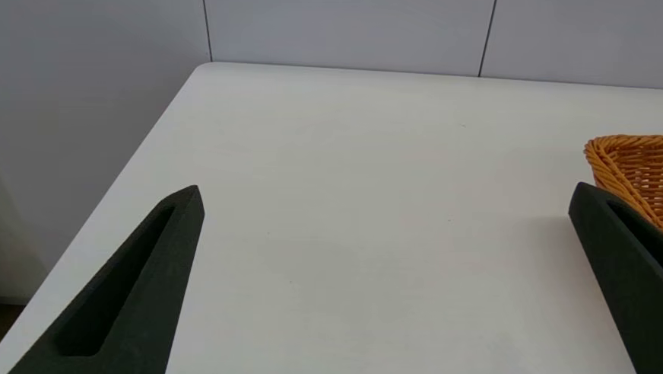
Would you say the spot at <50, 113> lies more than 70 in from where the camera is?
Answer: no
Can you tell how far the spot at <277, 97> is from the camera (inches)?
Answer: Depth: 25.9 in.
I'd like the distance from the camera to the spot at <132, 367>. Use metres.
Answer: Roughly 0.079 m from the viewpoint.
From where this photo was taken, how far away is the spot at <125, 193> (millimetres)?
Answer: About 476 mm.
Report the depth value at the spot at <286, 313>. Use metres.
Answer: Maybe 0.364 m.
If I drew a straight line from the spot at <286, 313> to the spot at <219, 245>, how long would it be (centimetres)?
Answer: Roughly 9.6 cm in a straight line.
